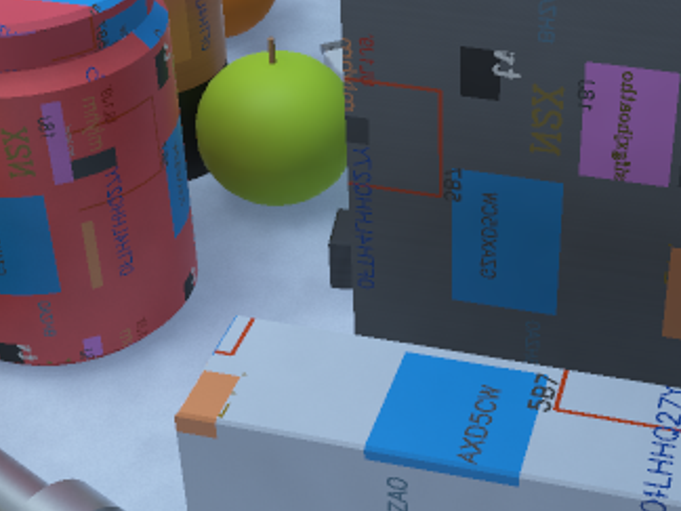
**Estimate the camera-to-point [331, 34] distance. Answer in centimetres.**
65.4

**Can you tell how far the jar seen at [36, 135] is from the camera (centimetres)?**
41.4

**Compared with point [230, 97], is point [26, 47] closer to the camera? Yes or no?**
Yes

